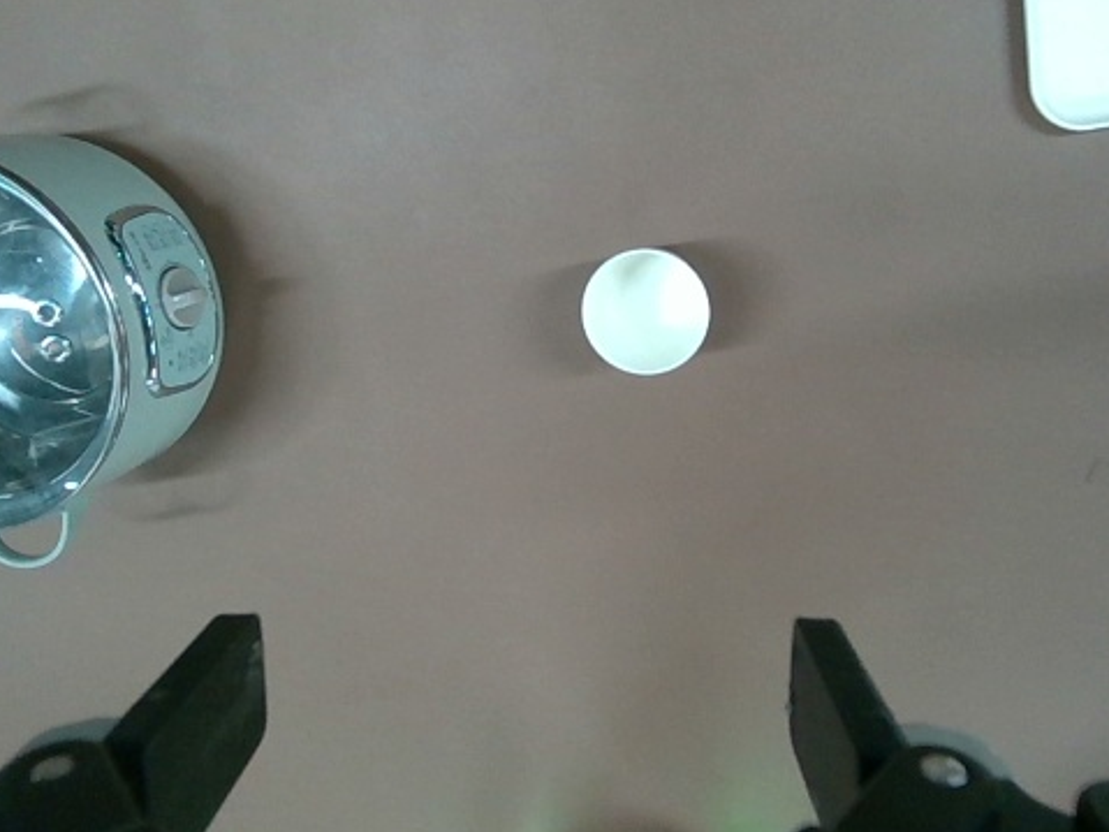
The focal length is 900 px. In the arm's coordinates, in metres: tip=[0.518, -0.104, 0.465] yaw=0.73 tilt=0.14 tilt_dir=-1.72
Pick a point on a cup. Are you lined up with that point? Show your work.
Cup: pixel (647, 304)
Spot straight below the gripper: (639, 309)
Gap right in the picture ≈ 0.005 m
Gap up in the picture ≈ 0.003 m
Picture right, in the arm's axes = (cos(yaw), sin(yaw)) = (cos(0.73), sin(0.73)) = (0.745, 0.667)
Picture up, in the arm's axes = (-sin(yaw), cos(yaw)) = (-0.667, 0.745)
Move = gap right * picture right + gap up * picture up = 0.005 * (0.745, 0.667) + 0.003 * (-0.667, 0.745) = (0.002, 0.006) m
Target = tip + move = (0.518, -0.104) + (0.002, 0.006) = (0.520, -0.098) m
Length of the move = sqrt(0.002^2 + 0.006^2) = 0.006 m
Lined up (within 0.02 m)? 0.006 < 0.02, so yes
